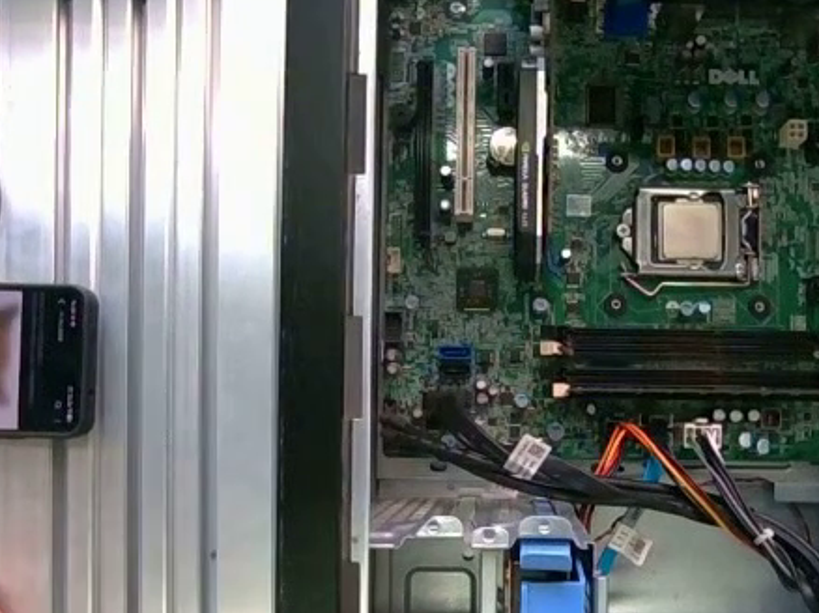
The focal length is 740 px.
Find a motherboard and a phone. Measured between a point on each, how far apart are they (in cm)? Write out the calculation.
Motherboard: at (617, 212), depth ≈ 38.3 cm
Phone: at (10, 348), depth ≈ 37.9 cm
Offset in the image plane ≈ 32.3 cm
Depth offset = 38.3 - 37.9 = 0.4 cm
Distance = √(offset in the image plane² + depth offset²) = √(32.3² + 0.4²) = 32.3 cm
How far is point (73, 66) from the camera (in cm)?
39.4
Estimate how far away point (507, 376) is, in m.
0.379
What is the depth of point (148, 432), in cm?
39.3
